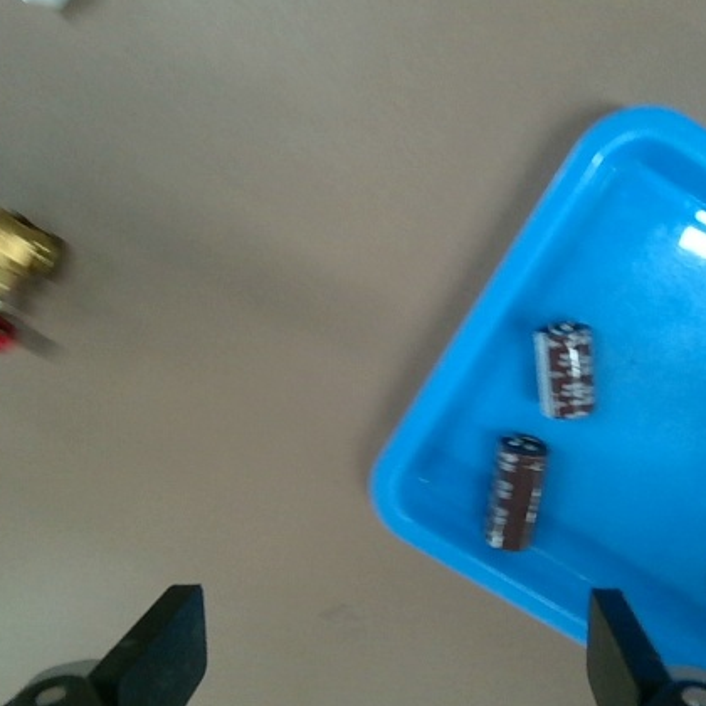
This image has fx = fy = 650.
<question>Which object has less sideways clearance from the picture's left border, the brass fitting or the dark brown capacitor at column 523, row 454? Return JSON.</question>
<answer>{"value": "the brass fitting"}</answer>
<question>To move the brass fitting farther from the middle of the picture, which way would it have to go, right or left? Return JSON.</question>
<answer>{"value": "left"}</answer>
<question>Scanning the camera image from right to left, does the dark brown capacitor show up earlier than the gripper? Return JSON.</question>
<answer>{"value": "yes"}</answer>
